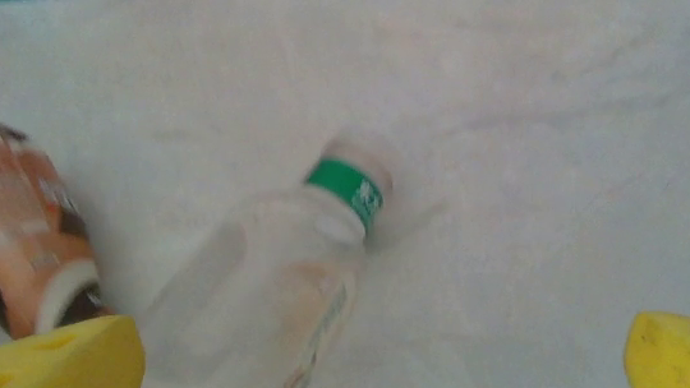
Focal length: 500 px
**How far forward of the tool tip is the brown-labelled bottle at pixel 23,227, along the tool axis? Report lengths in cm. Roughly is fine. Tell me briefly.**
Around 12 cm to go.

**left/right distance from the fingertips to the brown-labelled bottle at pixel 23,227
Report lengths in cm. Roughly is fine. Tell me briefly.**
16 cm to the left.

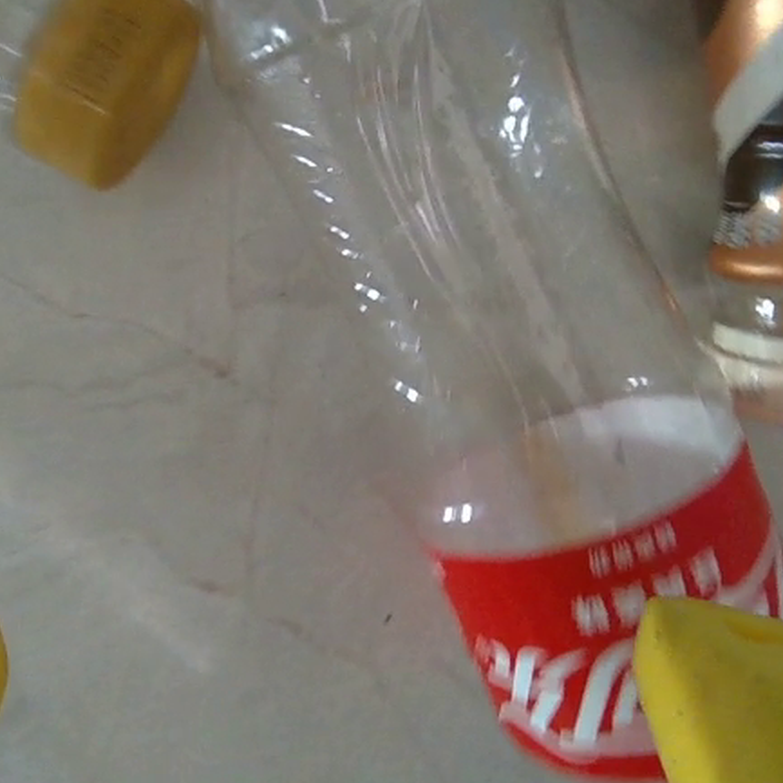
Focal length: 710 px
**How far forward of the tool tip is the red-labelled bottle at pixel 532,478, along the tool axis? Report lengths in cm. Roughly is fine. Tell me briefly.**
Around 3 cm to go.

**left/right distance from the fingertips to the red-labelled bottle at pixel 532,478
Report lengths in cm. Roughly is fine. Tell me briefly.**
4 cm to the right.

